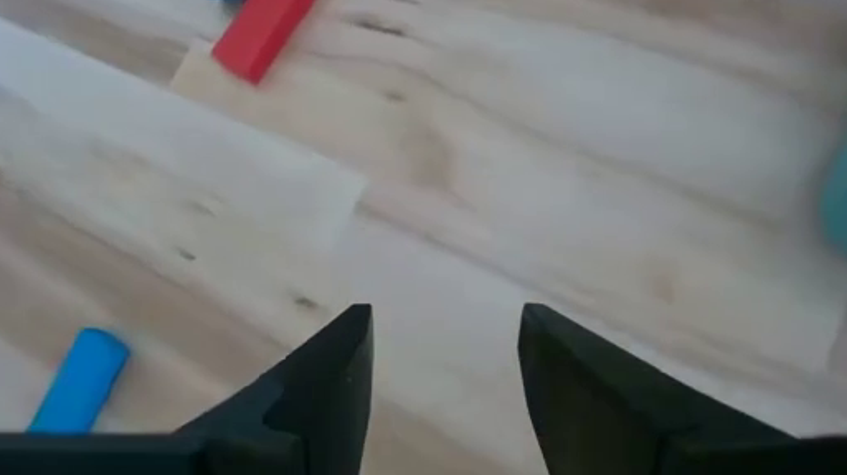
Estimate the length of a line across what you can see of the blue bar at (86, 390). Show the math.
Real size ≈ 2.9 cm
Opposite edges: (56, 375), (104, 400)
Size in pixels = √((104 − 56)² + (400 − 375)²) = 54 px
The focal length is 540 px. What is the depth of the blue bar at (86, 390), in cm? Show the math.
Depth = focal length × real size / size in pixels = 540 × 2.9 / 54 = 29.0 cm
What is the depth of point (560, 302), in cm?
24.3
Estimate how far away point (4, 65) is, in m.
0.366
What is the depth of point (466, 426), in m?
0.241
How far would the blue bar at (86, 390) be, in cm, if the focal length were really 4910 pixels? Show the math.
Depth = focal length × real size / size in pixels = 4910 × 2.9 / 54 = 263.7 cm
